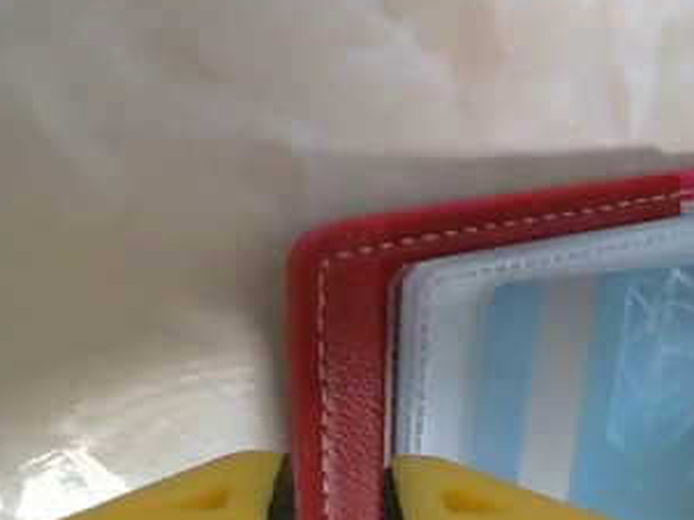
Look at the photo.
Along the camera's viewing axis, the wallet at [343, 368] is 5 in out.
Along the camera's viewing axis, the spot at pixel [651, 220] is 5 in out.
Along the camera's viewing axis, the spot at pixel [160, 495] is 3 in out.
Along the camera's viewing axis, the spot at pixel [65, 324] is 4 in out.
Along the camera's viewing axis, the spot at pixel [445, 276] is 4 in out.
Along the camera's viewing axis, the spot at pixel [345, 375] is 5 in out.
